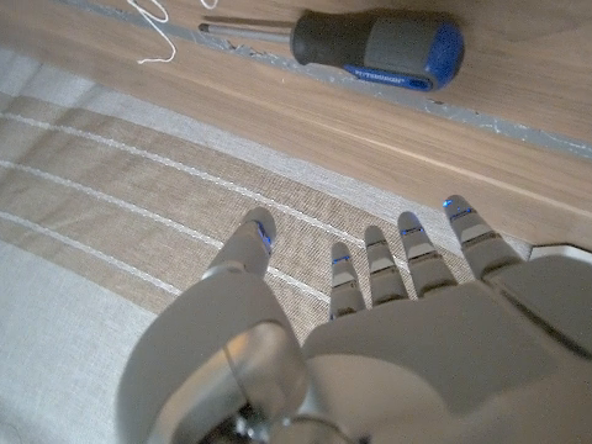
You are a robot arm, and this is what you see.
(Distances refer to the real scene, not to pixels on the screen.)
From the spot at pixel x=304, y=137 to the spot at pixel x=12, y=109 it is 72.5 cm.
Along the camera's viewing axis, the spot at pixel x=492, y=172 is 28.7 cm out.
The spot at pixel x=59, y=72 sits 66.1 cm from the camera.
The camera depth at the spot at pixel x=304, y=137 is 41.9 cm.
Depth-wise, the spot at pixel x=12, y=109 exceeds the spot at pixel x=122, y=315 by 13.4 cm.
